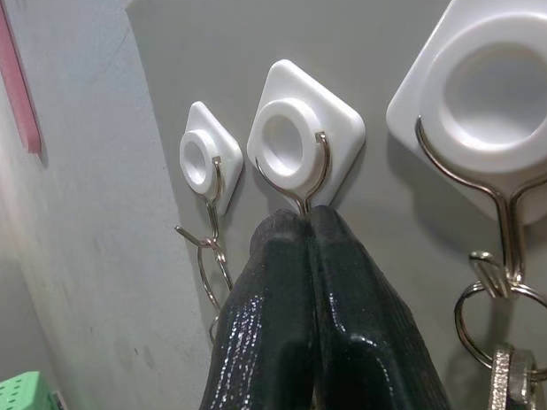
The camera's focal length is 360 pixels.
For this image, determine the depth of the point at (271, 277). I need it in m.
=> 0.065 meters
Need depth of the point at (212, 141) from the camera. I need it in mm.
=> 146 millimeters
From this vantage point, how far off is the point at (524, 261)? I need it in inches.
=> 2.9 inches
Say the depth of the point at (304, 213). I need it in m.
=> 0.119 meters
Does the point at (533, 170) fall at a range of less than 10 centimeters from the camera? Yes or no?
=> Yes
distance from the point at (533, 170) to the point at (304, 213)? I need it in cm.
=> 6.6 centimeters
